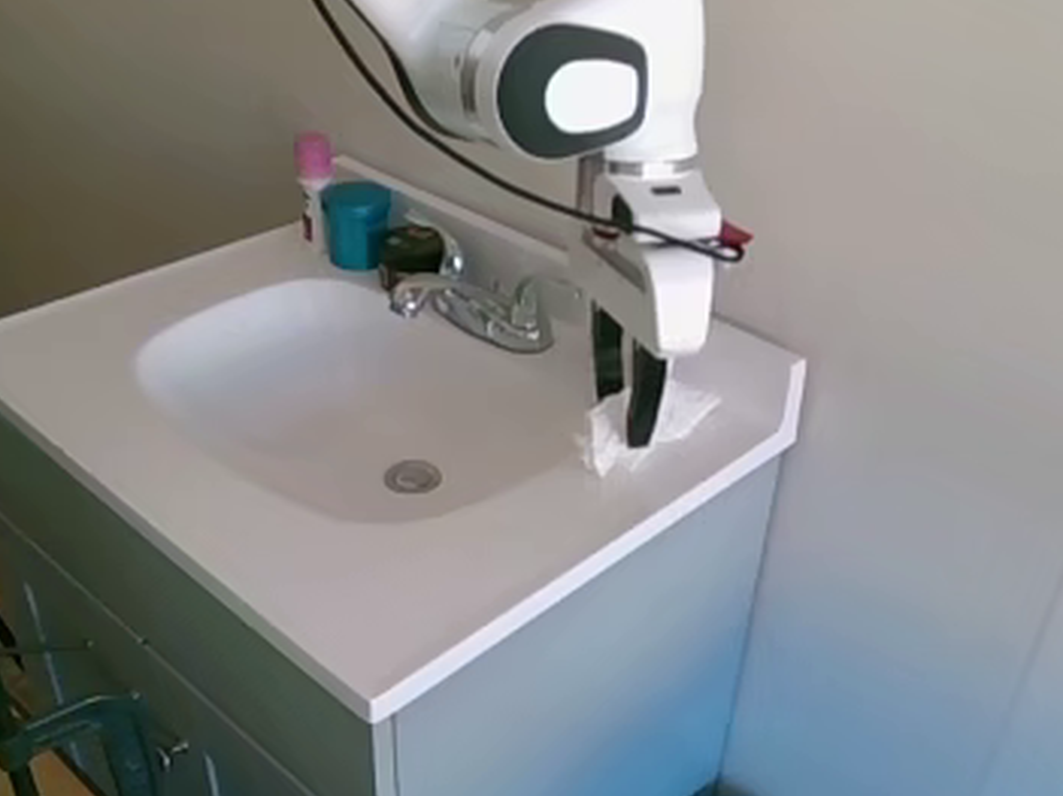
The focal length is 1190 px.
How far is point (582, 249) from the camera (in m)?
0.95
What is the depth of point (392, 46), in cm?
81.9
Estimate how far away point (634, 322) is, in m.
0.86
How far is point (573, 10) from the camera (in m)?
0.76
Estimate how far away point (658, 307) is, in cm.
81.0
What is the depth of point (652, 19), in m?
0.78
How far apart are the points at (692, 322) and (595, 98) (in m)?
0.16
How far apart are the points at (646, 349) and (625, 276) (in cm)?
5.5
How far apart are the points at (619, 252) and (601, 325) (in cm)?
8.7
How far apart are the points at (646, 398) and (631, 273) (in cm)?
9.6
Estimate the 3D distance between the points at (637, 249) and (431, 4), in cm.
21.8
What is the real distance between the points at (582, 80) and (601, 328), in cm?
24.4
